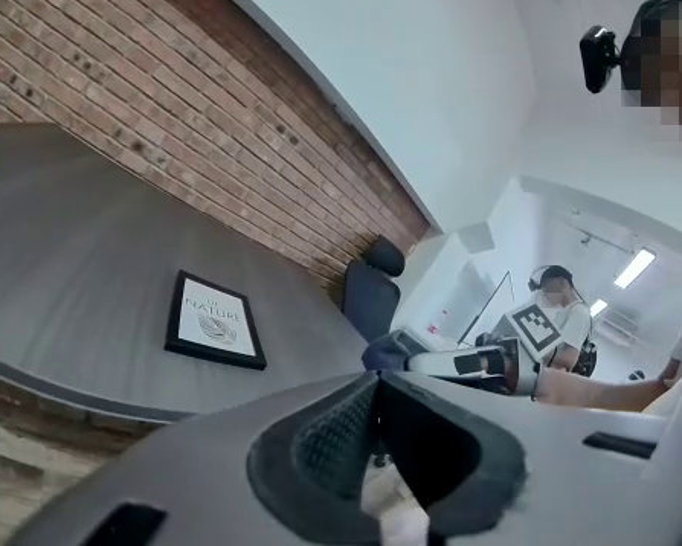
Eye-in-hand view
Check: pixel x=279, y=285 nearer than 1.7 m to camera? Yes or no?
Yes
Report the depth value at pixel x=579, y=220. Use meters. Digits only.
2.09
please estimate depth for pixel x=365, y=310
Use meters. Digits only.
1.22
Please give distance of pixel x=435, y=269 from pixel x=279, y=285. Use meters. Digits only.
1.12
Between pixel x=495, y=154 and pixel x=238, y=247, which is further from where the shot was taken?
pixel x=495, y=154
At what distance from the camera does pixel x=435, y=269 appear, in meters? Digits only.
1.48
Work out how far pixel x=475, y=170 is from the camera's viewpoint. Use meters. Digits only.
1.29
